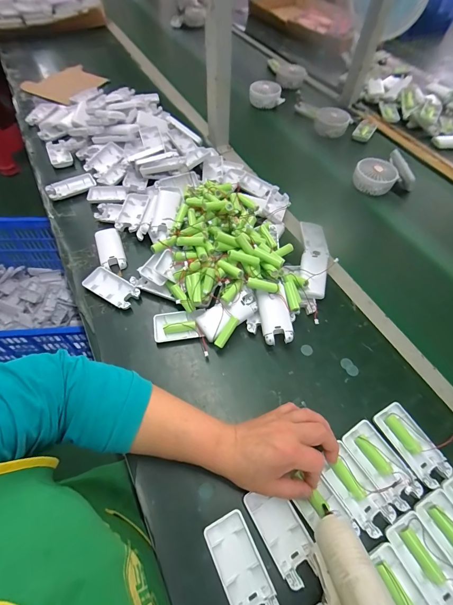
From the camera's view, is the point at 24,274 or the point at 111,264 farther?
the point at 24,274

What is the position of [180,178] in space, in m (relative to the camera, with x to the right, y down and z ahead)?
(-0.095, -0.257, 0.618)

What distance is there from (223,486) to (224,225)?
39.5 cm

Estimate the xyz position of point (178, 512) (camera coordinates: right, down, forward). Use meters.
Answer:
(-0.056, 0.246, 0.348)

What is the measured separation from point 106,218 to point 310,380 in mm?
493

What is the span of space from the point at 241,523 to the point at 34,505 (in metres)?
0.220

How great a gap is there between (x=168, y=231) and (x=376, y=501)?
49.8 cm

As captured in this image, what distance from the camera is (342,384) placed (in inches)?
17.07

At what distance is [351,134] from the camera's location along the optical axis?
2.592 feet

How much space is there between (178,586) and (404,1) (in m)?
1.303

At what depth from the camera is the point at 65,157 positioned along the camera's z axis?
2.367ft

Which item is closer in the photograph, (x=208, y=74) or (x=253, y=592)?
(x=253, y=592)

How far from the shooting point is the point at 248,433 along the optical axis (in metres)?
0.343

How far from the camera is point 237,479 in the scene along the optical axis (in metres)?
0.322

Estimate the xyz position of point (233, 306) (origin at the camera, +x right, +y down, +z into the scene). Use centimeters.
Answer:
(1.0, 0.6, 45.4)

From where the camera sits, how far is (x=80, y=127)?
0.741 m

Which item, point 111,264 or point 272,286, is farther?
point 111,264

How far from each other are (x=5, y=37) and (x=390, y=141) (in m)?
1.509

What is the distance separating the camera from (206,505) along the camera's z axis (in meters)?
0.353

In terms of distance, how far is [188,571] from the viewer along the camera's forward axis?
31.7cm

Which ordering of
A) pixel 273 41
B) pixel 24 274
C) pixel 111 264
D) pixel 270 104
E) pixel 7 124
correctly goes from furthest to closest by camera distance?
pixel 7 124 → pixel 24 274 → pixel 273 41 → pixel 270 104 → pixel 111 264

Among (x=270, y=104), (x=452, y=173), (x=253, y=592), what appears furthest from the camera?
(x=270, y=104)

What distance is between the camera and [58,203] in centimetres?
62.6
